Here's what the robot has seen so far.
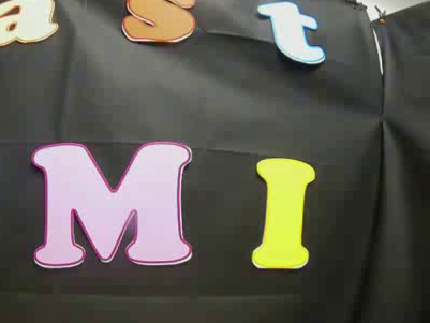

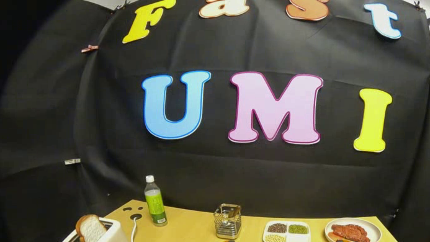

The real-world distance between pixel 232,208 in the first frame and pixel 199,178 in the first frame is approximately 11 centimeters.
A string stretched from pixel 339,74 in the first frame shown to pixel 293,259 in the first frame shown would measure 65 centimeters.
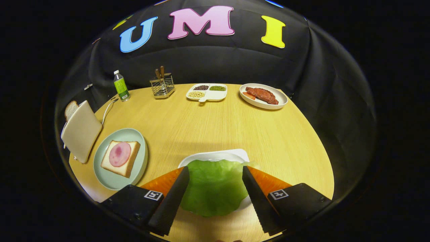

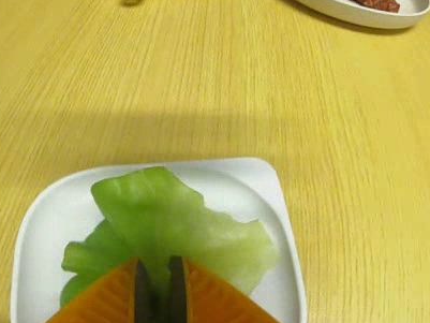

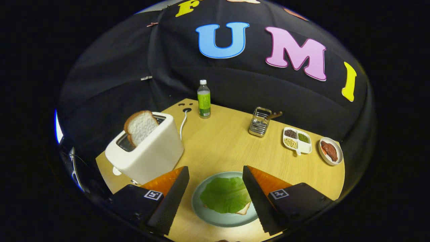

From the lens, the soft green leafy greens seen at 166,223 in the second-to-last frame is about 16 centimeters away.
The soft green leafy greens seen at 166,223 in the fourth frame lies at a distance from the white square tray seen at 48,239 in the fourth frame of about 6 centimeters.
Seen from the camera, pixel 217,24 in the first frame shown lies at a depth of 94 centimeters.
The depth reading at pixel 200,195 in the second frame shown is 83 centimeters.
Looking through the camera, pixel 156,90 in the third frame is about 40 centimeters away.
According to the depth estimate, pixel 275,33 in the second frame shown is 77 centimeters from the camera.
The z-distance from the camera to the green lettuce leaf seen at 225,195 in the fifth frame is 21 centimeters.
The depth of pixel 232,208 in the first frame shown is 81 centimeters.
